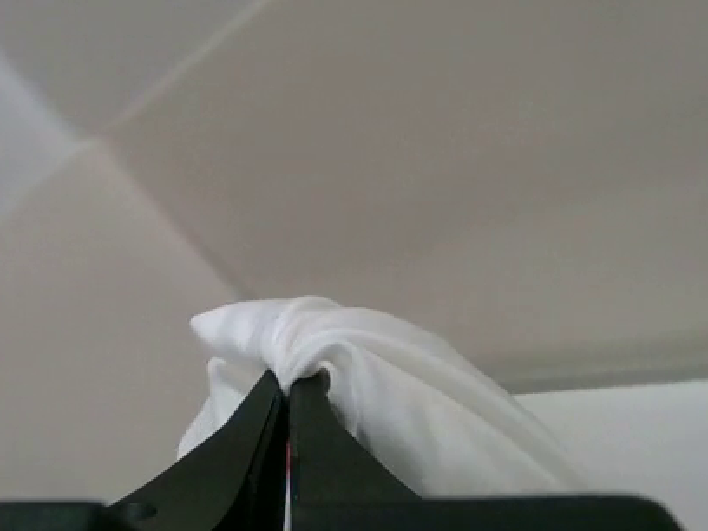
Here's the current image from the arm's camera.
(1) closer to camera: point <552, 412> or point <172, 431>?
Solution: Point <552, 412>
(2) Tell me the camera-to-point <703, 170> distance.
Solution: Roughly 56.9 cm
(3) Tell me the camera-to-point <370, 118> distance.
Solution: Roughly 68.1 cm
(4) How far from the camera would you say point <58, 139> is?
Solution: Roughly 87.3 cm
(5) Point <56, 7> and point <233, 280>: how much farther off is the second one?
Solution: Roughly 28.9 cm
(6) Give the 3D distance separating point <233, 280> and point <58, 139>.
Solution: Roughly 31.3 cm
